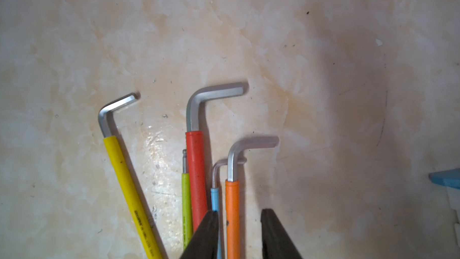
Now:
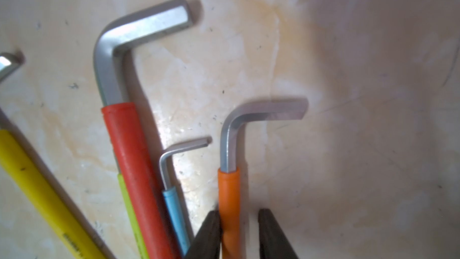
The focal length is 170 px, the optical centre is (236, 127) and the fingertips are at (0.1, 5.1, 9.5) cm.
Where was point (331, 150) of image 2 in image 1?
[314, 176]
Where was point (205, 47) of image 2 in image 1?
[247, 106]
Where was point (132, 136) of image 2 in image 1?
[199, 150]
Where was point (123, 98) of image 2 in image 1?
[198, 128]
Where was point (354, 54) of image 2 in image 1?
[328, 122]
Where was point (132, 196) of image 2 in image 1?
[191, 189]
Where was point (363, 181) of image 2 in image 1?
[333, 199]
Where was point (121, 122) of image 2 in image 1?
[195, 141]
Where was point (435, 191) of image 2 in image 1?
[377, 211]
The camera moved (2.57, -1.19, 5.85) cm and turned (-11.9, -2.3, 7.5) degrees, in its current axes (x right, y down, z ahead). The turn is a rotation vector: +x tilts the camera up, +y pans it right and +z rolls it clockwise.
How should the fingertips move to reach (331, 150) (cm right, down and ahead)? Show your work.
Match in image 1: (314, 176)
Lens distortion: small, but non-square pixels can throw off triangulation
Estimated depth ≈ 8.9 cm
Right of the camera = (x − centre x) × depth ÷ focal length = (331 − 236) × 8.9 ÷ 170 = 5.0 cm
Down from the camera = (y − centre y) × depth ÷ focal length = (150 − 127) × 8.9 ÷ 170 = 1.2 cm
From the fingertips = (right, down, depth) − fingertips = (5.0, 1.2, 8.9) − (0.1, 5.1, 9.5) = (4.9, -3.9, -0.6) cm
If I closed now, would that point be between the fingertips? no
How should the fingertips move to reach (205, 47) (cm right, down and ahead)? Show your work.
Match in image 1: (247, 106)
Lens distortion: small
With the camera's turn undone = (247, 106) rotated by (11.9, 2.3, -7.5) degrees = (249, 67)
Disparity in x = 249 − 205 = 44 px
Pixels from centre = 249 − 236 = 13 px
Depth = (focal length × move right − pixels from centre × move ahead) ÷ disparity = (170 × 2.57 − 13 × 5.85) ÷ 44 = (436.9 − 76.05) ÷ 44 = 360.85 ÷ 44 = 8.2 cm
Right of the camera ≈ -1.5 cm
Down from the camera ≈ -3.6 cm
From the fingertips = (right, down, depth) − fingertips = (-1.5, -3.6, 8.2) − (0.1, 5.1, 9.5) = (-1.6, -8.7, -1.3) cm
If I closed now, would that point be between the fingertips? no
